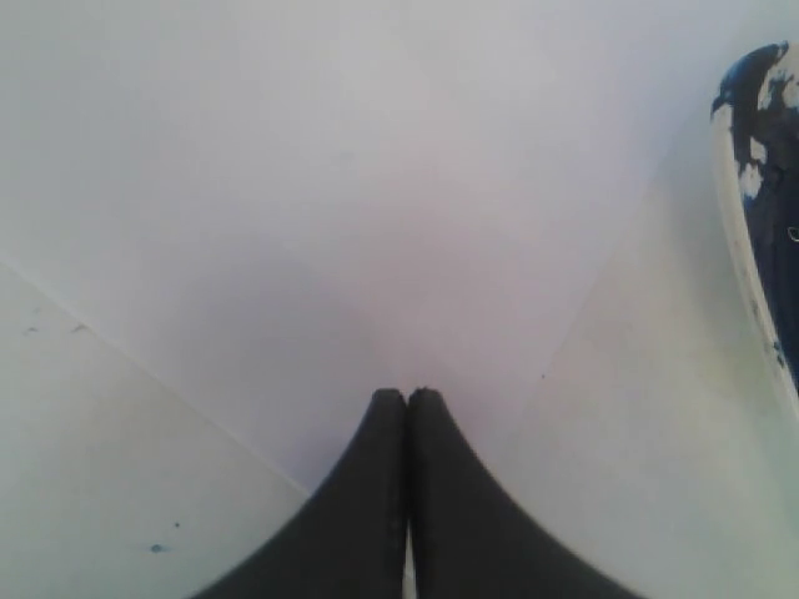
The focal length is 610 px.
How far is the paper at column 375, row 187 from the end of the gripper fingers? Roughly is fine.
My estimate: 0.06m.
